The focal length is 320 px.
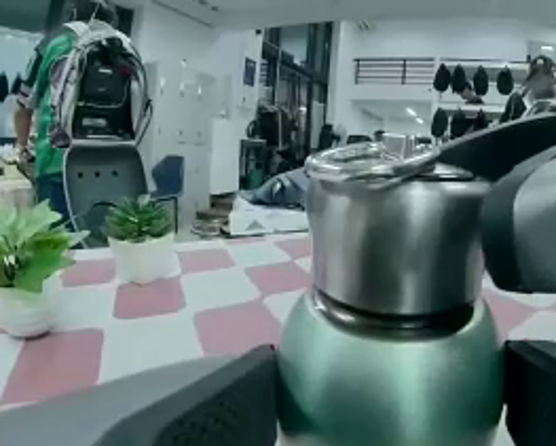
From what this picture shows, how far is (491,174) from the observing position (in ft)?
0.370

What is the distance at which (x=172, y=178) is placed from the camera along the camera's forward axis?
3.554 metres

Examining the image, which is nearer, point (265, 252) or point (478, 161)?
point (478, 161)

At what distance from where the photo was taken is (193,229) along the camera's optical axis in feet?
11.966

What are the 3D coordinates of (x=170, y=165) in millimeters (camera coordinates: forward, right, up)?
(3550, -1182, 596)

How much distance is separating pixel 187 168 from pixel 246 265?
12.446 feet

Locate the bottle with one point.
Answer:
(392,368)

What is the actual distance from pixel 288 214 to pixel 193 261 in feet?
3.333

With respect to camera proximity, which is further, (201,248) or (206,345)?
(201,248)

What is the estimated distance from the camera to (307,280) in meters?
0.353

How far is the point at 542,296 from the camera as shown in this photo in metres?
0.256

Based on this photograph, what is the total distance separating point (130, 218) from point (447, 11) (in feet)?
12.809

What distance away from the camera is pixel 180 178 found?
11.684ft

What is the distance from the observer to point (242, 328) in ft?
0.860

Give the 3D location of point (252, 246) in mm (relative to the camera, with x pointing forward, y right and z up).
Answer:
(470, -36, -33)

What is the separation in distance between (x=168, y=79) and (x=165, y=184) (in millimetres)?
1168

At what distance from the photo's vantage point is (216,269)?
38.7cm
